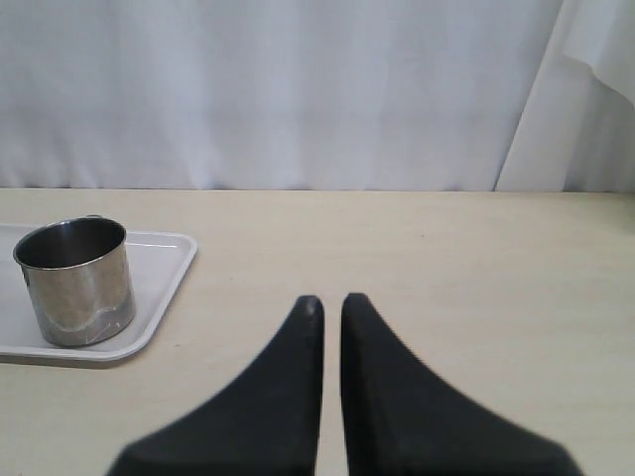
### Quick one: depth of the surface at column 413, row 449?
Approx. 5.4cm.

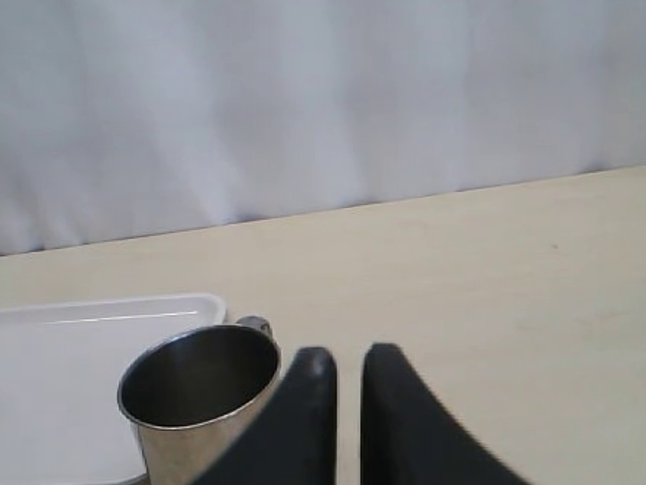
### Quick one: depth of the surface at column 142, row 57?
Approx. 64.9cm.

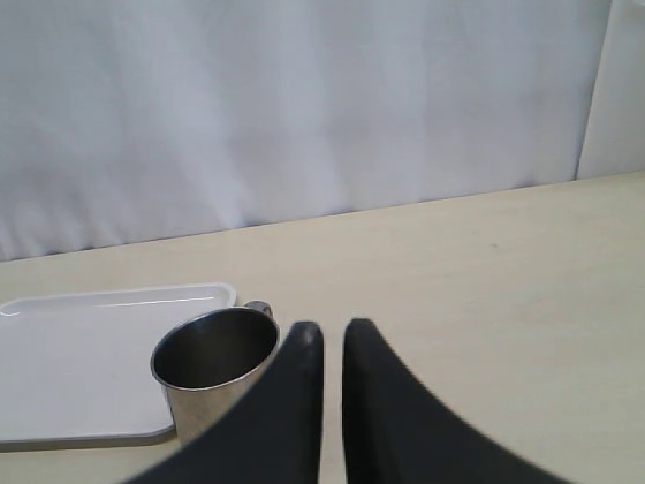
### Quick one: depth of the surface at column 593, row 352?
Approx. 43.6cm.

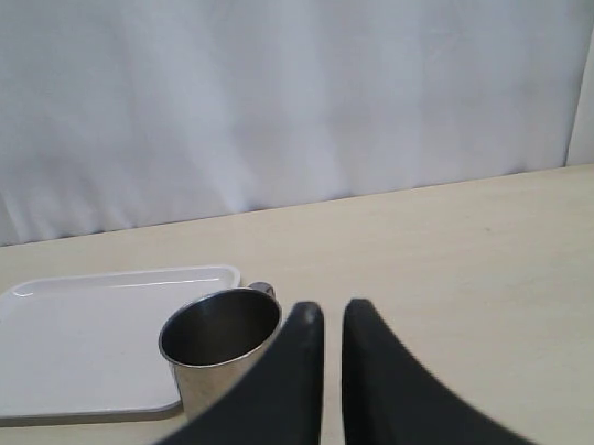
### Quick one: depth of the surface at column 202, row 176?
Approx. 71.2cm.

